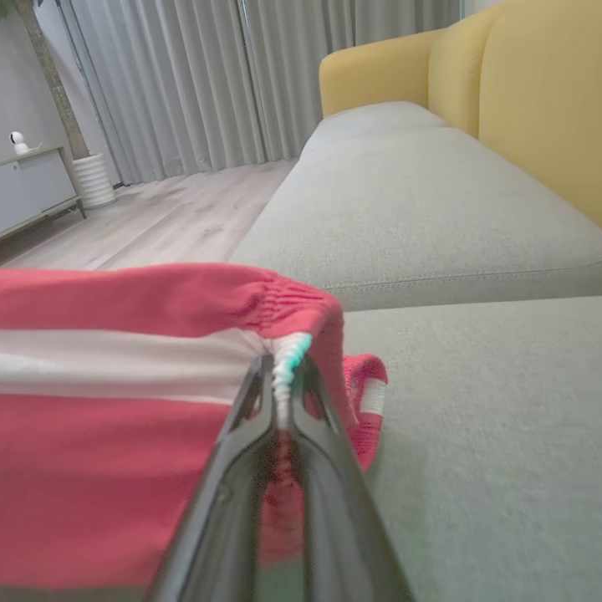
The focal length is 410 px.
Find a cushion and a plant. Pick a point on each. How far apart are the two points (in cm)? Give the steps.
Cushion: at (405, 222), depth ≈ 58.7 cm
Plant: at (38, 38), depth ≈ 277.2 cm
Gap across the image ≈ 264.8 cm
Depth gap = 277.2 − 58.7 = 218.5 cm
Total distance = √(gap across the image² + depth gap²) = √(264.8² + 218.5²) = 343.3 cm
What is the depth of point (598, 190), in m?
0.581
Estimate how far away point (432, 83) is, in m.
2.098
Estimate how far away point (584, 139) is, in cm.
62.0
